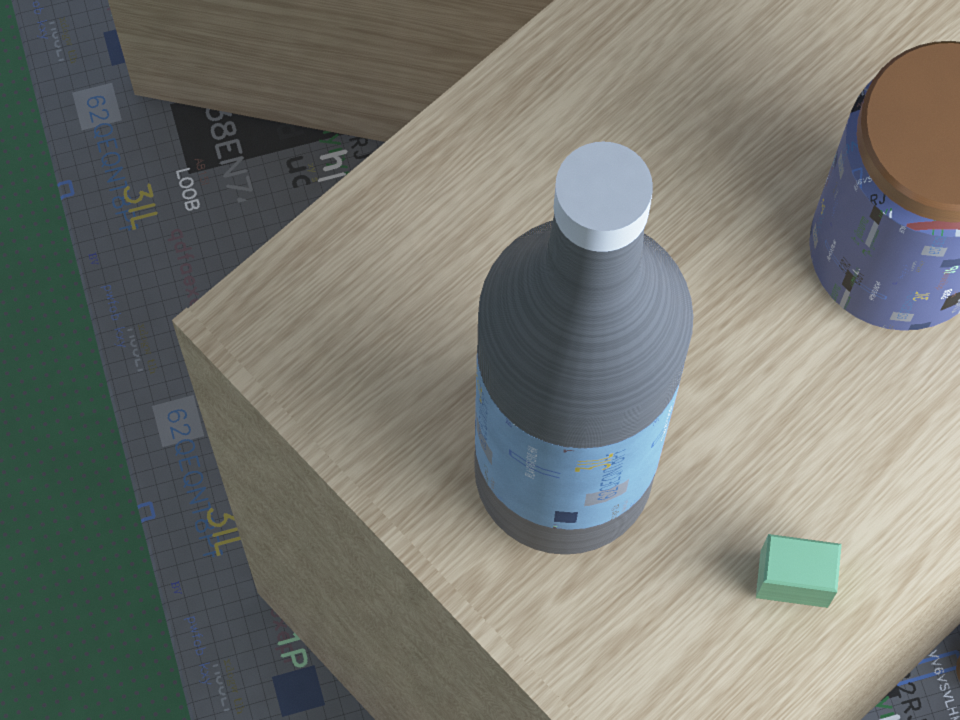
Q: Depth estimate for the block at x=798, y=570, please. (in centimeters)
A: 100.3
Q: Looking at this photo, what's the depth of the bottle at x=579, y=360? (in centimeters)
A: 83.7
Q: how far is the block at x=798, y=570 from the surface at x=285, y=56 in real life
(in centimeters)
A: 64.8
